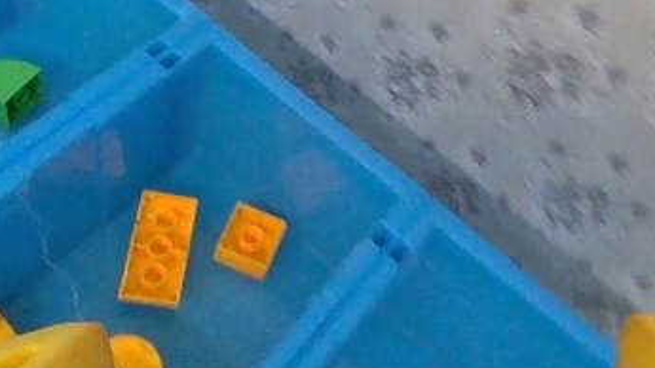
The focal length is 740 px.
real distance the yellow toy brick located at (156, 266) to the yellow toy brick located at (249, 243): 0.06 meters
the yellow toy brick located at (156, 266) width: 0.03 meters
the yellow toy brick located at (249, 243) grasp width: 0.03 meters
